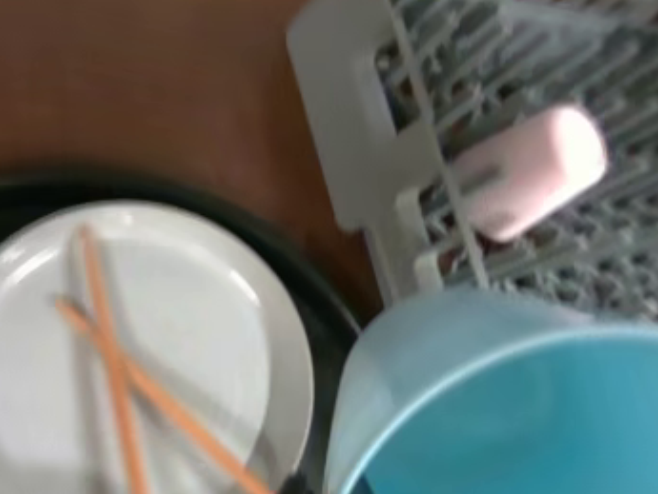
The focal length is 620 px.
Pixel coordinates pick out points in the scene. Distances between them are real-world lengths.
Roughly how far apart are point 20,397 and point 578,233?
0.445 m

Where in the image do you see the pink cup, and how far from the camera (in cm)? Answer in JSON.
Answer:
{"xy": [540, 166], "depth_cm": 40.4}

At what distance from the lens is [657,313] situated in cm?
54.0

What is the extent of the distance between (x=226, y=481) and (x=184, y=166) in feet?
0.623

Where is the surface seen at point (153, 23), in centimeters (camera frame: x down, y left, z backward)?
(-14.6, 11.5, -41.6)

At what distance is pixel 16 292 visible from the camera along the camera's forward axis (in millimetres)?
306

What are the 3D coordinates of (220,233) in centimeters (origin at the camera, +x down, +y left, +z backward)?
(-0.7, 6.2, -35.8)

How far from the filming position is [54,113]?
1.183 feet

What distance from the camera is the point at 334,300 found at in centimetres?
38.3

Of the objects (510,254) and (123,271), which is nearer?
(123,271)

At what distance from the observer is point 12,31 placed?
14.38 inches

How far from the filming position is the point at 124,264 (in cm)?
33.9

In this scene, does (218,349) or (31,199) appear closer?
(31,199)

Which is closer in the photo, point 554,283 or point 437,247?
point 437,247

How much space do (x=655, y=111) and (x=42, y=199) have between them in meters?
0.472

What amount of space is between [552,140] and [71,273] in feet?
0.979

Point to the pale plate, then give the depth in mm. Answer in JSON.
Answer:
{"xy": [82, 390], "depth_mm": 308}

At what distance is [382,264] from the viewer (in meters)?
0.404

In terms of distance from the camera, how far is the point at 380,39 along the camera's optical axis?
0.388m
